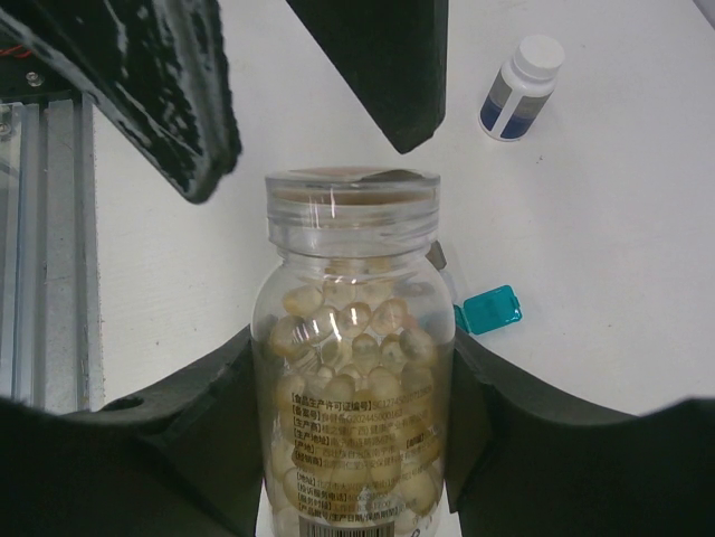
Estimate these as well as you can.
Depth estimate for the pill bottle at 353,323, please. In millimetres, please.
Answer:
approximately 87 millimetres
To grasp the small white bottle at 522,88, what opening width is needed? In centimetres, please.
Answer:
approximately 4.8 centimetres
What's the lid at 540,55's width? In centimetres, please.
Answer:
approximately 3.8 centimetres
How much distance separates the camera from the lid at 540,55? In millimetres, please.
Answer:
approximately 357 millimetres
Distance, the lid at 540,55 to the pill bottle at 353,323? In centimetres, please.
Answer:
approximately 36.3 centimetres
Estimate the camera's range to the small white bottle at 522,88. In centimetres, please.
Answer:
approximately 37.0 centimetres
